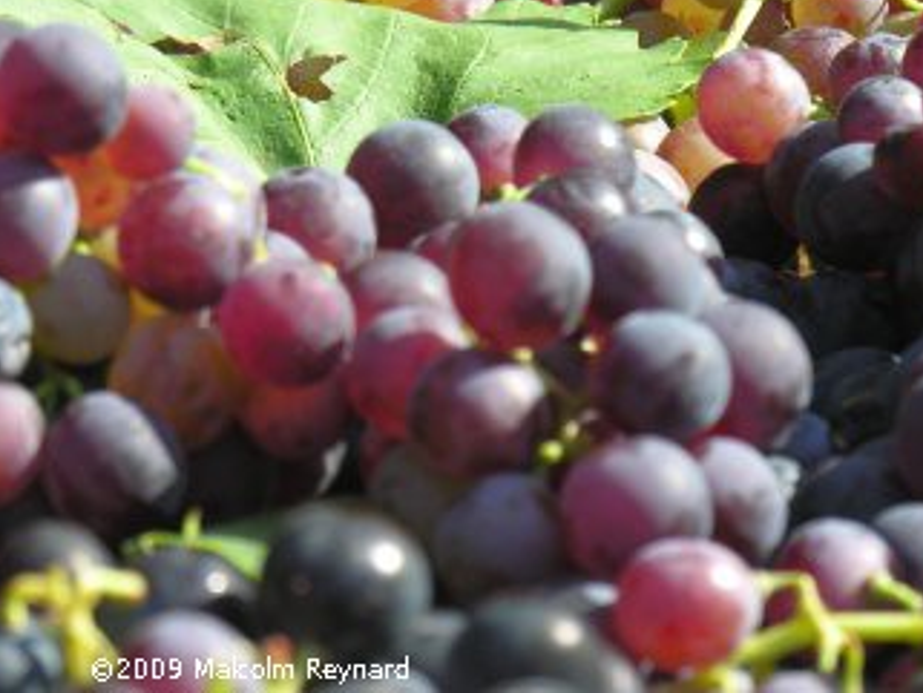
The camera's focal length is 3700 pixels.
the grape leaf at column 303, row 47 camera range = 43 centimetres
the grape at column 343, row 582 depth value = 32 centimetres
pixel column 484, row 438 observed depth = 33 centimetres
